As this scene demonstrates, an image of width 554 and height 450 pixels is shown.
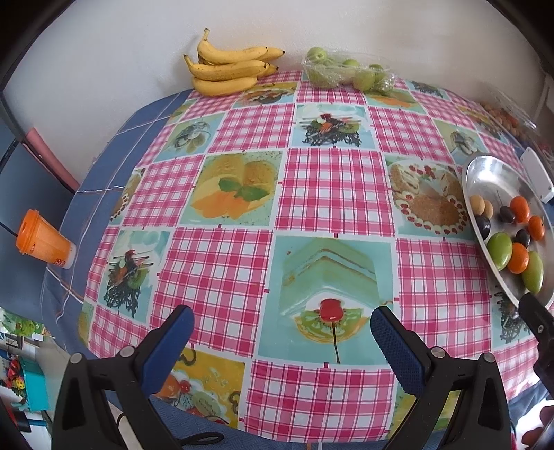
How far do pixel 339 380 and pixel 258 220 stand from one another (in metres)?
0.175

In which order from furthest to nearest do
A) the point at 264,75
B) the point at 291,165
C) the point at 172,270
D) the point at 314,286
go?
the point at 264,75
the point at 291,165
the point at 172,270
the point at 314,286

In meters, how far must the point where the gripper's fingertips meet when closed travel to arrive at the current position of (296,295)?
0.057

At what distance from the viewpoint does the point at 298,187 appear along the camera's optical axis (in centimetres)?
23.6

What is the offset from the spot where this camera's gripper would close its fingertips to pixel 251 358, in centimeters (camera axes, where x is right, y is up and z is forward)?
(-2.5, -6.5, 3.5)

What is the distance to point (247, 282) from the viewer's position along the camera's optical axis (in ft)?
0.647

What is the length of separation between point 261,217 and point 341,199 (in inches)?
3.50

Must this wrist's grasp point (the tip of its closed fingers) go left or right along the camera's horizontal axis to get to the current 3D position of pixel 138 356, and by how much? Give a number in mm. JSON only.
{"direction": "left", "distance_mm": 56}

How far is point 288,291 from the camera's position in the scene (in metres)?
0.188

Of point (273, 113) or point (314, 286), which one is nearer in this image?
point (314, 286)

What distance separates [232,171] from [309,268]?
0.163 metres

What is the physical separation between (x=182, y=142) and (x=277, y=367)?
0.372m

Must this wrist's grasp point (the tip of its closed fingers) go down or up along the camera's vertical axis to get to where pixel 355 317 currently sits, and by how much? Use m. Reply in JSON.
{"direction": "down", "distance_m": 0.028}

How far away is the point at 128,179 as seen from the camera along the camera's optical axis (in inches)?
12.38

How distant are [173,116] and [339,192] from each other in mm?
430

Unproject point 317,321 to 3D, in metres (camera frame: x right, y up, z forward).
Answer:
(0.032, -0.066, 0.172)

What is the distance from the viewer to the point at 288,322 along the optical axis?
0.576ft

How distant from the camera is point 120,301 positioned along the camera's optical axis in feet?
0.686

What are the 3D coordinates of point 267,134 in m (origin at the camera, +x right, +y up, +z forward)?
(-0.019, 0.162, 0.287)

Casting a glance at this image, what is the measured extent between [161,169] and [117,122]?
0.606 meters

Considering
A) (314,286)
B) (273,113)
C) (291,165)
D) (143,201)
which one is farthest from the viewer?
(273,113)

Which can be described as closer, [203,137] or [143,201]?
[143,201]

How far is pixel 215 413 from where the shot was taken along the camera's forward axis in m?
0.144

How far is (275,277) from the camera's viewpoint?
196 mm

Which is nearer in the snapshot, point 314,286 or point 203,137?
point 314,286

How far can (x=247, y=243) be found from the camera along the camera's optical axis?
215 mm

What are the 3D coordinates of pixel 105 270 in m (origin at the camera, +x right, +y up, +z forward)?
(-0.259, -0.039, 0.234)
